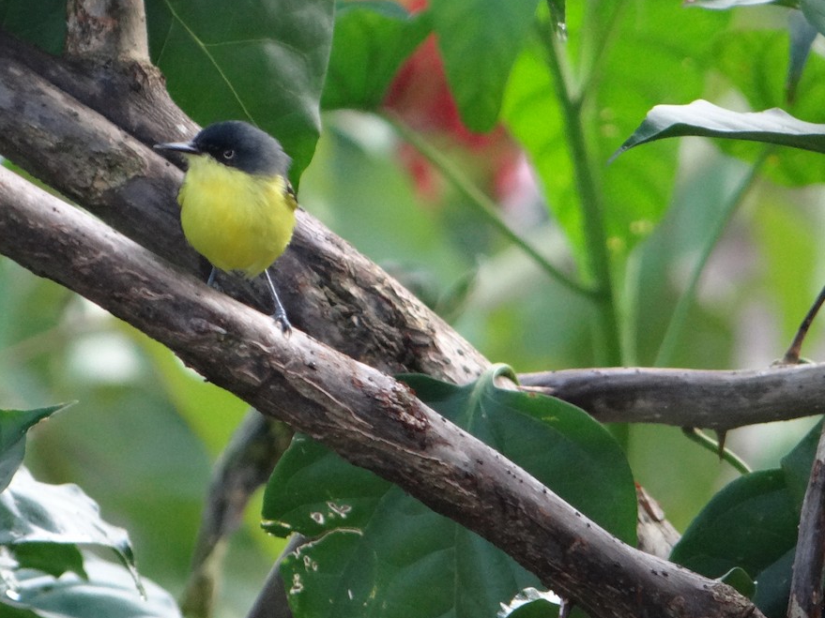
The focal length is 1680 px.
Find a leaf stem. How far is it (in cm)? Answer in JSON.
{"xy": [587, 201], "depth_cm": 59.3}
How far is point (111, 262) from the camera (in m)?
0.39
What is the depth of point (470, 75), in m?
0.55
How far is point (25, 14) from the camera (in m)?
0.45
